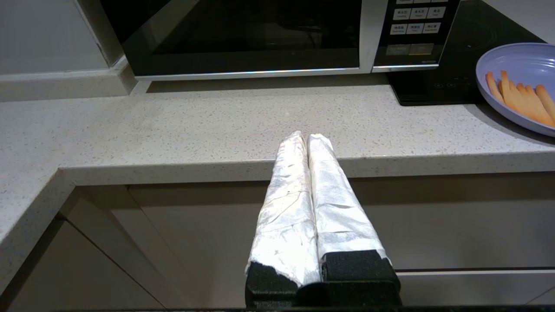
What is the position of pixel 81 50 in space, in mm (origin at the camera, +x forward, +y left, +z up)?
(457, 320, 178)

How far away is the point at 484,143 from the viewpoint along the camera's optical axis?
356 millimetres

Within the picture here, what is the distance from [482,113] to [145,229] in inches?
23.17

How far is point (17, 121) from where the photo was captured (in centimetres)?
47.2

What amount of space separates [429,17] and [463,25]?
0.287 metres

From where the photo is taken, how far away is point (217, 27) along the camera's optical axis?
1.327ft

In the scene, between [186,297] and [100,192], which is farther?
[186,297]

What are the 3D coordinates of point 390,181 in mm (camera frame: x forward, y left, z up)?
(418, -167, -33)

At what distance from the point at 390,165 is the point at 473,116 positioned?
0.489 ft

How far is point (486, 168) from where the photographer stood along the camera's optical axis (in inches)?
14.15

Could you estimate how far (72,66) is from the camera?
478 millimetres

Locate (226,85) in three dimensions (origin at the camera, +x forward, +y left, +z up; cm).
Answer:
(49.9, 9.2, 13.1)

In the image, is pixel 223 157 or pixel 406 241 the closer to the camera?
pixel 223 157

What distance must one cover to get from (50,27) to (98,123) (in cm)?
16.1

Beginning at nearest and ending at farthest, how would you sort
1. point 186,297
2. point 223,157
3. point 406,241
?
1. point 223,157
2. point 406,241
3. point 186,297

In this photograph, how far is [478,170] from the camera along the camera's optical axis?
0.362 metres

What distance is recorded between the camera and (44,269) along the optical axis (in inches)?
14.78

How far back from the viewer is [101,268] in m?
0.488

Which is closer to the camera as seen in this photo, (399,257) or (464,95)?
(464,95)

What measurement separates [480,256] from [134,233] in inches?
27.24

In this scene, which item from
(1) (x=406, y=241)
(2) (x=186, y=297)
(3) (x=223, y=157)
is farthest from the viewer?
(2) (x=186, y=297)

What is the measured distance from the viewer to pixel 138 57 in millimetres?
441

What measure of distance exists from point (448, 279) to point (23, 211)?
815 mm
